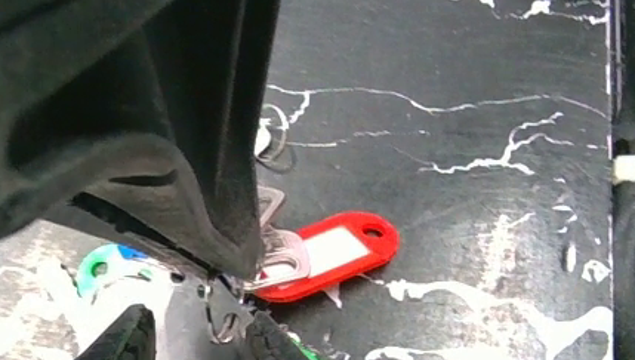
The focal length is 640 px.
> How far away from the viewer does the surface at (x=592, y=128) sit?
~20.8 cm
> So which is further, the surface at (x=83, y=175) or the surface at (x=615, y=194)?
The surface at (x=615, y=194)
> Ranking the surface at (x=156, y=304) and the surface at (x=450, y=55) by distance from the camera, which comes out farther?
The surface at (x=450, y=55)
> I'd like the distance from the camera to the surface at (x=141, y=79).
~7.1 cm
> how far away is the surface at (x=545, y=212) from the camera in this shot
~19.7 cm
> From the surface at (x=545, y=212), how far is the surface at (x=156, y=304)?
~11.6 cm
